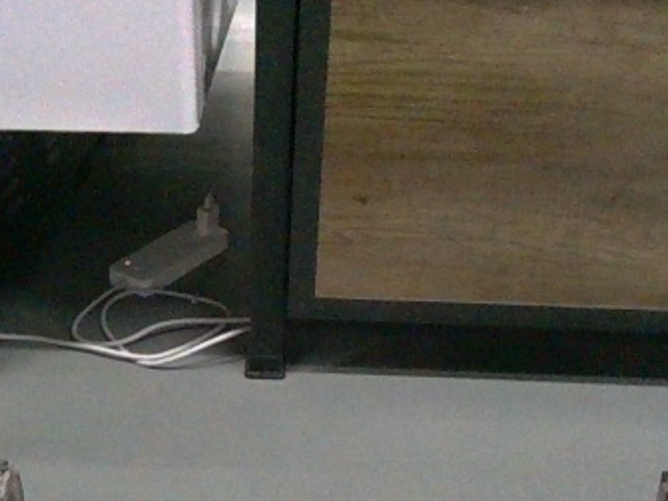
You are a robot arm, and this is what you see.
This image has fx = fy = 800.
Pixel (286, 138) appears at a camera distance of 35.1 inches.
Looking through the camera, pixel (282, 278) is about 38.3 inches away.
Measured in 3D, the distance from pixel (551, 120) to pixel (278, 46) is 12.4 inches.
